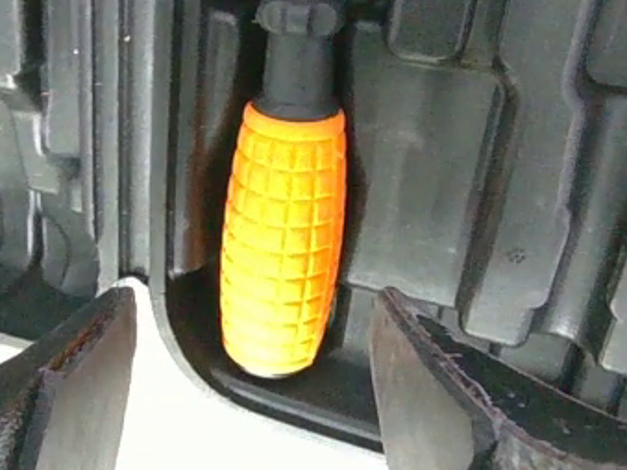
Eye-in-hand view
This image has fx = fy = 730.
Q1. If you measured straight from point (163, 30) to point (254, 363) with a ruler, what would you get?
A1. 3.0 inches

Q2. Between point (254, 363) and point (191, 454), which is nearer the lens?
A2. point (254, 363)

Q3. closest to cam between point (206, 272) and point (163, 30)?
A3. point (163, 30)

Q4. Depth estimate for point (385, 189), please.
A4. 6.3 inches

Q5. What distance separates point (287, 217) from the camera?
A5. 5.8 inches

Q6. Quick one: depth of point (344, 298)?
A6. 7.0 inches

